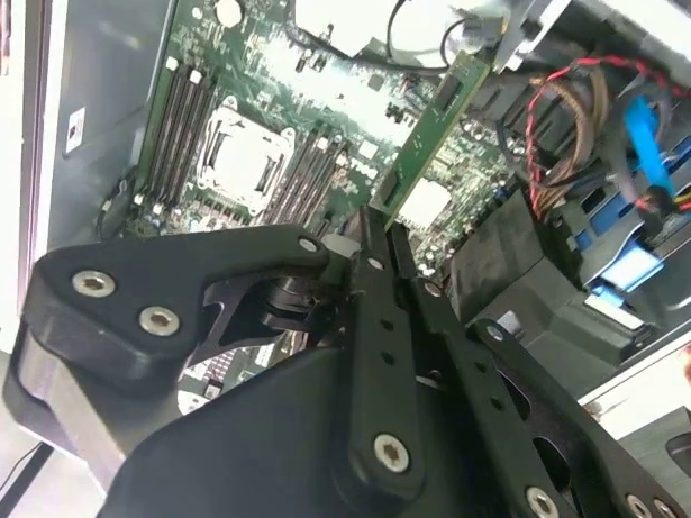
Could you estimate how far the point at (594, 109) is from the camera (inches)? Leave out the unit.
Answer:
10.2
Tell me how far into the scene the point at (258, 52) sits, measured from the camera. Give it in inches. Leave out the unit.
Answer:
13.9
Distance to the point at (372, 146) exceeds distance to the point at (142, 337) by how much (inches)? Leave out the unit.
Answer:
12.6
How far is the point at (612, 344) from me, looking through this camera (inches)? Leave out the unit.
Answer:
11.7
Which is nearer in depth, the point at (385, 392) or the point at (487, 198)?
Answer:
point at (385, 392)
how far is the point at (258, 52) from the point at (594, 109) in real life
Give it in inches. Leave out the unit.
Answer:
9.8
